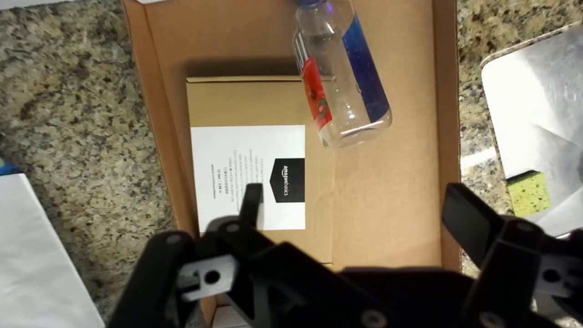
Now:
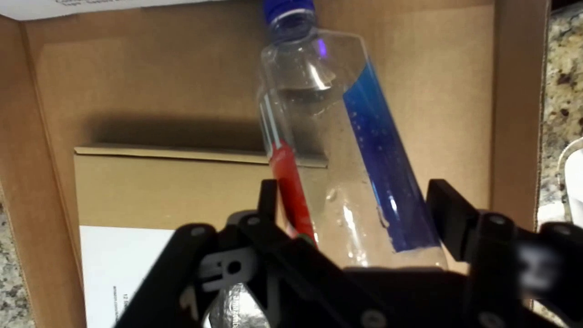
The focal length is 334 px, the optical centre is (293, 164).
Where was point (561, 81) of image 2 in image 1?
[474, 19]
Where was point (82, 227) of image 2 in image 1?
[192, 127]
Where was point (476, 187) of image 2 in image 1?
[427, 89]
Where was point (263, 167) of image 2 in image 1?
[299, 83]
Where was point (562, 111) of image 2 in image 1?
[476, 38]
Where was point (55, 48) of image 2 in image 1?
[164, 19]
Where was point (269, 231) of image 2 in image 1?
on the gripper
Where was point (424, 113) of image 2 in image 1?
[393, 45]
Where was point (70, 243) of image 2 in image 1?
[177, 145]
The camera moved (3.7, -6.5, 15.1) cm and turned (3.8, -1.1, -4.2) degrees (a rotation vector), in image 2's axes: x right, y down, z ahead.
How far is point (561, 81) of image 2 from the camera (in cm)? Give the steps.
Same point in image 1: (474, 19)
Lens distortion: small
Corrected for the turn = (474, 19) rotated by (-3.8, 1.1, 4.2) degrees = (487, 57)
Shift in x = 487 - 561 = -74 px
Pixels from centre = 487 - 293 = 194 px
Depth = (focal length · move right - pixels from centre · move ahead) / shift = (334 · 3.7 - 194 · 15.1) / (-74) = (1235.8 - 2929.4) / (-74) = -1693.6 / (-74) = 22.9 cm
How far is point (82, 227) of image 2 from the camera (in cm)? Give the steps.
Same point in image 1: (192, 127)
Lens distortion: small
Corrected for the turn = (192, 127) rotated by (-3.8, 1.1, 4.2) degrees = (202, 142)
Shift in x = 202 - 82 = 120 px
Pixels from centre = 202 - 293 = -91 px
Depth = (focal length · move right - pixels from centre · move ahead) / shift = (334 · 3.7 - (-91) · 15.1) / 120 = (1235.8 - (-1374.1)) / 120 = 2609.9 / 120 = 21.7 cm
